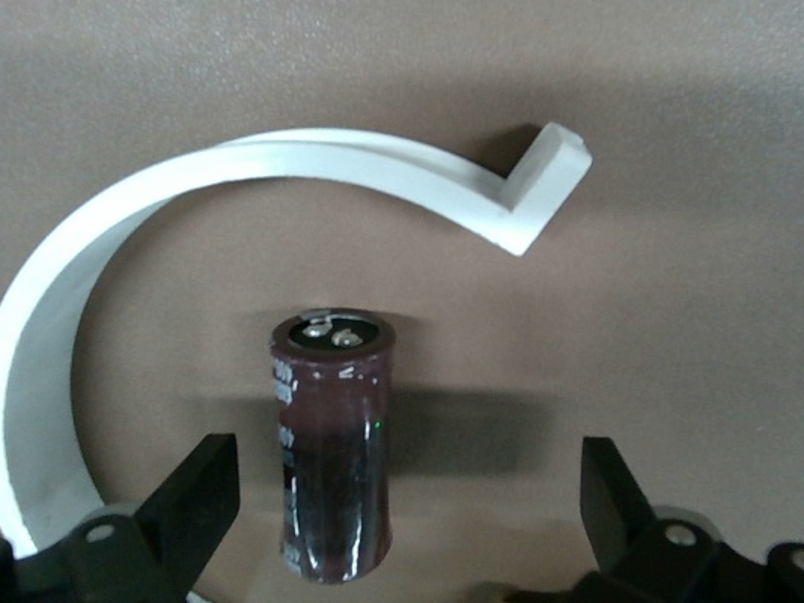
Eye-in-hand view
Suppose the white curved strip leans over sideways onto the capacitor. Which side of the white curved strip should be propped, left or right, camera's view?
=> right
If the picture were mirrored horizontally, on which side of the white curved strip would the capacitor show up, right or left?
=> left
